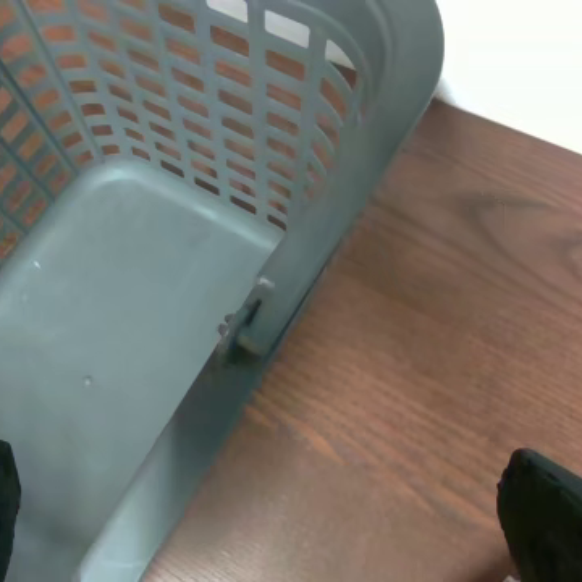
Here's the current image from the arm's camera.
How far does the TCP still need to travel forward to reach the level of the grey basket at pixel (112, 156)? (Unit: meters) 0.393 meters
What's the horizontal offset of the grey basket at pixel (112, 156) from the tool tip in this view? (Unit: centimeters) left 13.5 centimeters
